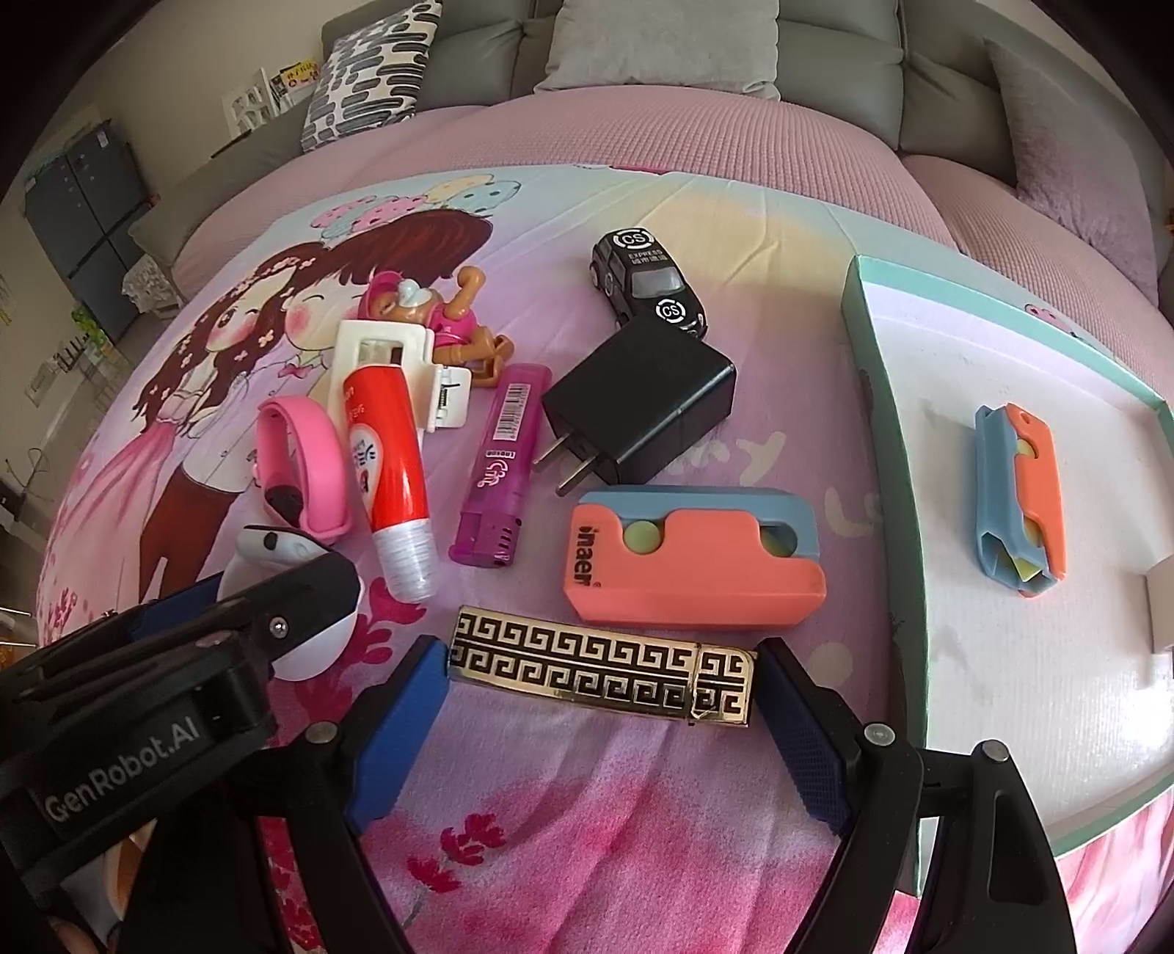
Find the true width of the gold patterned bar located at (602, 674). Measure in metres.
The gold patterned bar located at (602, 674): about 0.019 m.
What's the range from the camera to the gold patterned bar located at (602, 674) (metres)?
The depth is 0.105 m.
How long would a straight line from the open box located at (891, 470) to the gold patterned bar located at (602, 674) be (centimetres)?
approx 10.5 cm
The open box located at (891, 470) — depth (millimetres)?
118 mm or so.
